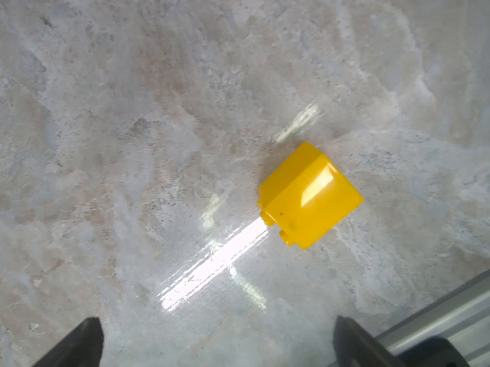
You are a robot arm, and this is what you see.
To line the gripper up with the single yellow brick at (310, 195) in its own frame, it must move 3 cm up.
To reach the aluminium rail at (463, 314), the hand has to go right.
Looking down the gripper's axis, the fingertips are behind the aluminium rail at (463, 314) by 6 cm.
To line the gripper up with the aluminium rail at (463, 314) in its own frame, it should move 17 cm right and 6 cm down.
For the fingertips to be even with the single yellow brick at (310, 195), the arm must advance 5 cm.
